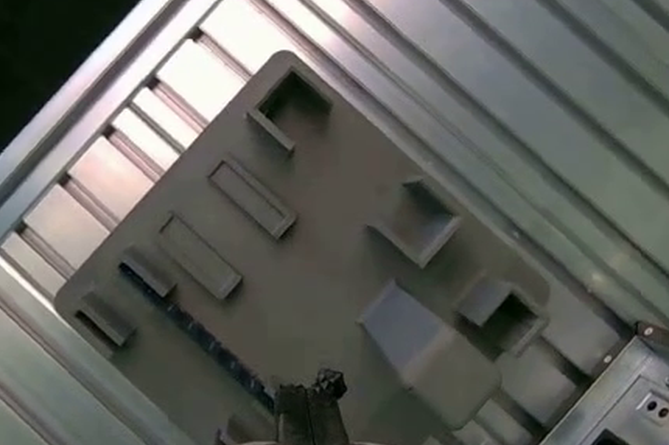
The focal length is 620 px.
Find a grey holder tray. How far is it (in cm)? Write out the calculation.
Position in the image: (293, 251)
Endpoints: (191, 433), (427, 176)
Apparent size = √((427 − 191)² + (433 − 176)²) = 349 px
True size ≈ 20.2 cm
Distance = focal length × true size / apparent size = 620 × 20.2 / 349 = 35.9 cm
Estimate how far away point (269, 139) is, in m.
0.37
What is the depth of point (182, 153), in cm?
37.0
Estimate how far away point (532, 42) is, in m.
0.37
